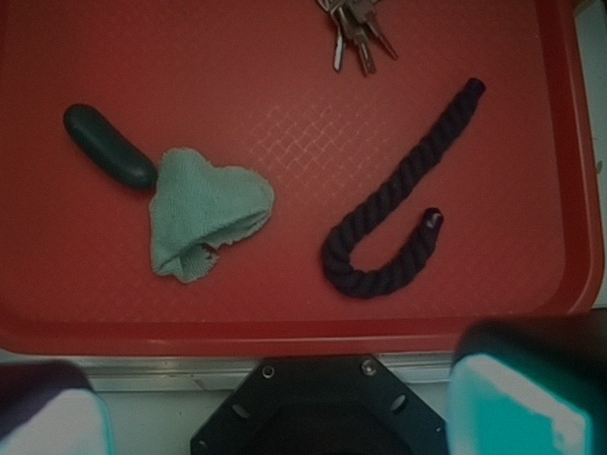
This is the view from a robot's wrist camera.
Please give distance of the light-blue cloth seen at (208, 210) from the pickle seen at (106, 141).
My estimate is 7.8 cm.

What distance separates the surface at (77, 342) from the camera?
I'd say 26.5 cm.

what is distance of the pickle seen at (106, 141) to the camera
26.7 cm or so.

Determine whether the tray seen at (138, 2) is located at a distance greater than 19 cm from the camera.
Yes

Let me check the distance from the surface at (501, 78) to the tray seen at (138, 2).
Close to 24.7 cm.

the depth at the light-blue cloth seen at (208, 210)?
Estimated at 25.7 cm.

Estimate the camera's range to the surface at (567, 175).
I'd say 29.7 cm.

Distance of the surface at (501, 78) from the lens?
It's 30.3 cm away.

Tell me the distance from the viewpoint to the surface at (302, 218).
28.9 cm from the camera.

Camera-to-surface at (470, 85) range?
Estimated at 29.6 cm.

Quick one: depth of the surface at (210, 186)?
The surface at (210, 186) sits about 26.0 cm away.

